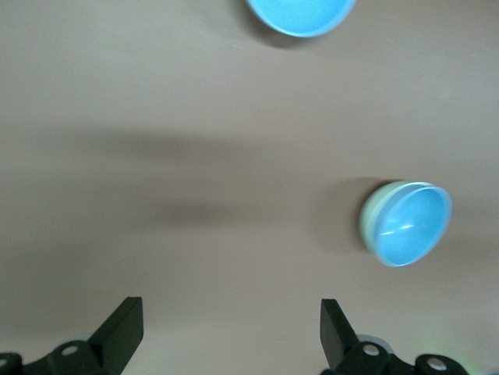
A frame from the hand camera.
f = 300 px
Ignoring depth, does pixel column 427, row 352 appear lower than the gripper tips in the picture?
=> yes
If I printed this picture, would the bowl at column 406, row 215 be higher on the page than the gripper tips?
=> yes
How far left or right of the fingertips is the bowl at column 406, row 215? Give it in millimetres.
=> right by 262
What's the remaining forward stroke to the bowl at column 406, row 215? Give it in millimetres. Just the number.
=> 328
